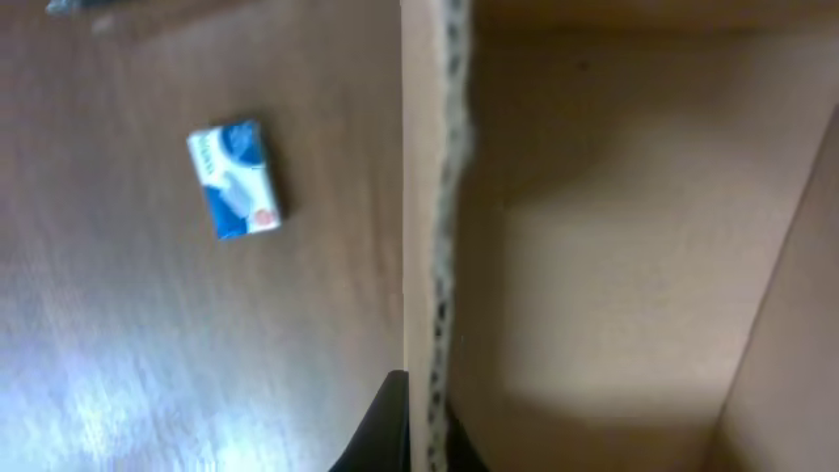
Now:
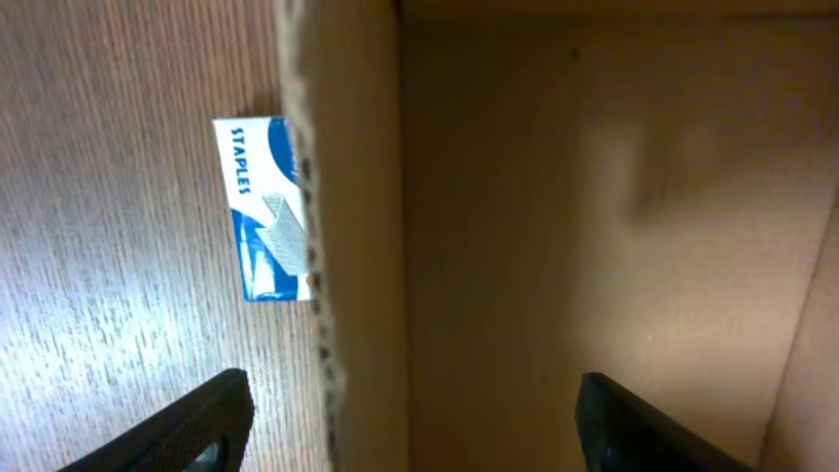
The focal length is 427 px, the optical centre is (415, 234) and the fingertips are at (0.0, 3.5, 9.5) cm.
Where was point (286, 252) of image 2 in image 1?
[237, 205]
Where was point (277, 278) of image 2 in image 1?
[231, 222]
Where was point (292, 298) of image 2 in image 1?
[244, 233]
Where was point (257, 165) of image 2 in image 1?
[217, 157]
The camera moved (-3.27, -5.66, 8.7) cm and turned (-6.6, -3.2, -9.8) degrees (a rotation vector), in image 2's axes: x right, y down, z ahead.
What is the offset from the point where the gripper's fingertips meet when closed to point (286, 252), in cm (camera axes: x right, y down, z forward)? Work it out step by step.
Match in image 1: (237, 205)
Lens distortion: small
Corrected for the turn = (237, 205) rotated by (6.6, 3.2, 9.8) degrees = (273, 128)
Shift in y = 128 − 252 = -124 px
Pixels from centre = 128 − 234 = -106 px
Depth = (focal length × move down − pixels from centre × move ahead) ÷ shift = (427 × (-5.66) − (-106) × 8.7) ÷ (-124) = (-2416.82 − (-922.2)) ÷ (-124) = -1494.62 ÷ (-124) = 12.1 cm
Right of the camera = (x − centre x) × depth ÷ focal length = (286 − 415) × 12.1 ÷ 427 = -3.7 cm
Down from the camera = (y − centre y) × depth ÷ focal length = (252 − 234) × 12.1 ÷ 427 = 0.5 cm
Offset = (right, down, depth) − fingertips = (-3.7, 0.5, 12.1) − (0.0, 3.5, 9.5) = (-3.7, -3.0, 2.6) cm
Would the fingertips close on that exact spot? no
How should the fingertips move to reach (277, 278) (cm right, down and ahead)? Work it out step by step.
Match in image 1: (231, 222)
Lens distortion: small
Corrected for the turn = (231, 222) rotated by (6.6, 3.2, 9.8) degrees = (265, 144)
Shift in y = 144 − 278 = -134 px
Pixels from centre = 144 − 234 = -90 px
Depth = (focal length × move down − pixels from centre × move ahead) ÷ shift = (427 × (-5.66) − (-90) × 8.7) ÷ (-134) = (-2416.82 − (-783)) ÷ (-134) = -1633.82 ÷ (-134) = 12.2 cm
Right of the camera = (x − centre x) × depth ÷ focal length = (277 − 415) × 12.2 ÷ 427 = -3.9 cm
Down from the camera = (y − centre y) × depth ÷ focal length = (278 − 234) × 12.2 ÷ 427 = 1.3 cm
Offset = (right, down, depth) − fingertips = (-3.9, 1.3, 12.2) − (0.0, 3.5, 9.5) = (-3.9, -2.2, 2.7) cm
Would the fingertips close on that exact spot? no
